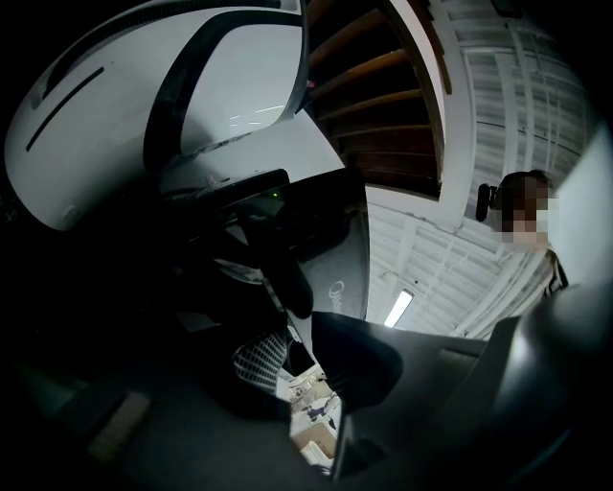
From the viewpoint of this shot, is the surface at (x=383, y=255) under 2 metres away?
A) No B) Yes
A
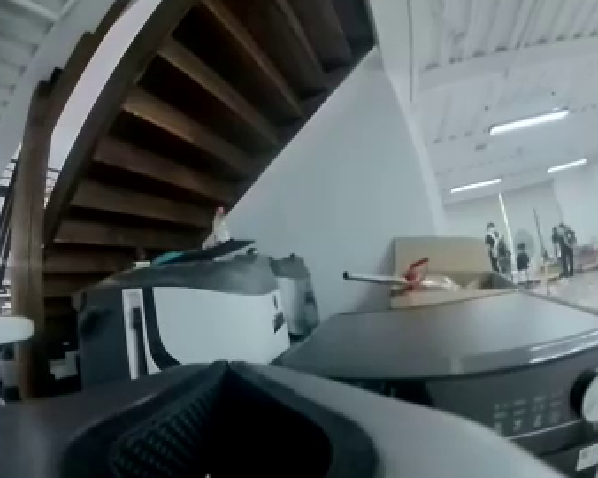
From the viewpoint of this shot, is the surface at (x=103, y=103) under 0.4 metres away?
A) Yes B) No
B
